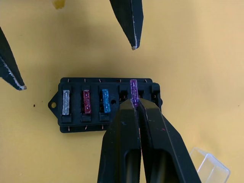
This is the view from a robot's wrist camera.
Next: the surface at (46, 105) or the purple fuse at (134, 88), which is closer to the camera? The purple fuse at (134, 88), it seems.
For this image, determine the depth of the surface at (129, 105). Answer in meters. Roughly 0.085 meters from the viewpoint.
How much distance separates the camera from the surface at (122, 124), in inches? 2.6 inches or so.
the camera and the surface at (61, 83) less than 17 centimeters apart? Yes.
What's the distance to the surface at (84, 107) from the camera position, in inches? Approximately 4.9 inches.
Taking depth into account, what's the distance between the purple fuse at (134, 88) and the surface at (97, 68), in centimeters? Somewhere around 6.2 centimeters.
